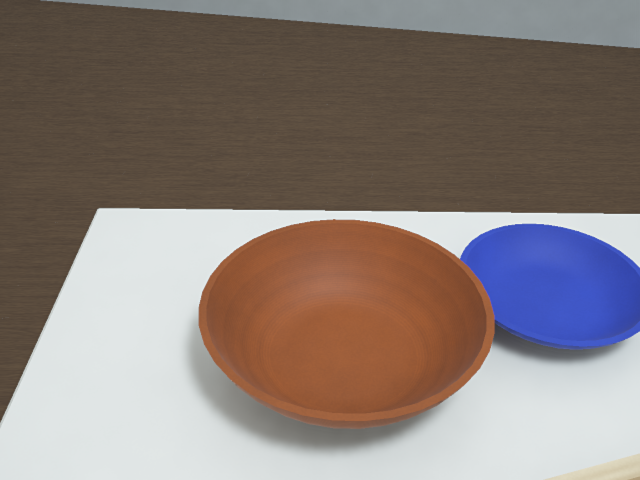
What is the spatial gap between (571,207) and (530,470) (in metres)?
1.362

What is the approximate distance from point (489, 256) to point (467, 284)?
0.169 feet

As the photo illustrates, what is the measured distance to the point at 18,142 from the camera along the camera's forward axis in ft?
5.593

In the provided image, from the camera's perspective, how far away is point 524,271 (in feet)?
1.072

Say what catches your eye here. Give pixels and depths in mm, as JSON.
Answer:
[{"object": "bowl", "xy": [557, 285], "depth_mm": 319}]

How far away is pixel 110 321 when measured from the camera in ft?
0.987

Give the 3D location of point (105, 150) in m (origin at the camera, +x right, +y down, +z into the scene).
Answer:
(-0.524, -0.219, 1.680)

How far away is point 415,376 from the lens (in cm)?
27.2

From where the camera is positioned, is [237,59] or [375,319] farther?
[237,59]

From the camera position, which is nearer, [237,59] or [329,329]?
[329,329]

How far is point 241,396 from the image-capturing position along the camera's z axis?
0.880 ft

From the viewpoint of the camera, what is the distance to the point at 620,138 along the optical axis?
177.1 cm

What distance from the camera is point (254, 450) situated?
0.248 meters

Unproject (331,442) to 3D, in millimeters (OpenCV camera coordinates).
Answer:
(4, 74, 252)

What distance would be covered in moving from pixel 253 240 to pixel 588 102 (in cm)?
186.2

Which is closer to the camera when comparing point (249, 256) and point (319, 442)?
point (319, 442)

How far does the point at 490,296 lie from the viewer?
1.022 ft

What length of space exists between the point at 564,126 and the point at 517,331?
1680mm
